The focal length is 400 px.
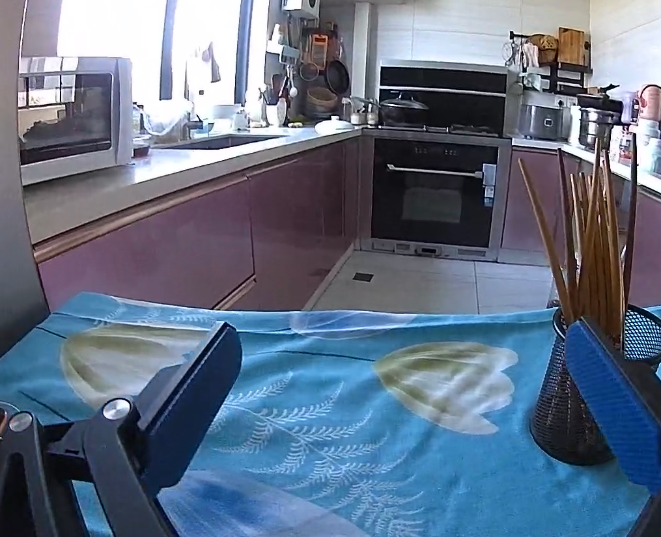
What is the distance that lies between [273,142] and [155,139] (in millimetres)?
467

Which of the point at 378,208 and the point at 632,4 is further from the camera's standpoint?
the point at 378,208

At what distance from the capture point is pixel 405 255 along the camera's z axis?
8.395 feet

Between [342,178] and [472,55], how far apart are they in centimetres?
139.2

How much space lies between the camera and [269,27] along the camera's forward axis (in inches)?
82.79

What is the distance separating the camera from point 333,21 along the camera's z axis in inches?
101.93

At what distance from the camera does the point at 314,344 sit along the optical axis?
1.265 feet

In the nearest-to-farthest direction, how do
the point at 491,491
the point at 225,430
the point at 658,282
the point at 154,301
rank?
1. the point at 491,491
2. the point at 225,430
3. the point at 154,301
4. the point at 658,282

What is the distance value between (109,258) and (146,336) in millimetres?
351

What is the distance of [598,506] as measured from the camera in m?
0.185

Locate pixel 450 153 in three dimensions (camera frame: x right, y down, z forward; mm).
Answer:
(707, -679, 2229)

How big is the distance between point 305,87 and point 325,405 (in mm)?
2685

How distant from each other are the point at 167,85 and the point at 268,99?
73.2 centimetres

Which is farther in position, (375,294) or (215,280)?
(375,294)

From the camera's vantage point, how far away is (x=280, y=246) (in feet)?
4.747

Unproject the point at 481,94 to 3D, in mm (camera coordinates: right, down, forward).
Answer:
(1011, -1178, 2406)

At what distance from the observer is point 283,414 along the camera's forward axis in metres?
0.302

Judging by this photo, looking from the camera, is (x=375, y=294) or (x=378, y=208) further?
(x=378, y=208)

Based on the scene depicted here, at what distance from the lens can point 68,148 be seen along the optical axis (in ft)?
2.256

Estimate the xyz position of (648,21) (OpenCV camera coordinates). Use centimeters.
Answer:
(153.3, -118.5, 121.9)

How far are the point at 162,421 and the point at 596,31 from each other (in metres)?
3.085

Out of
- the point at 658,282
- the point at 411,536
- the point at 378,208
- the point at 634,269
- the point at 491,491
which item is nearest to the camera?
the point at 411,536

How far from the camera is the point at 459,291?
81.15 inches
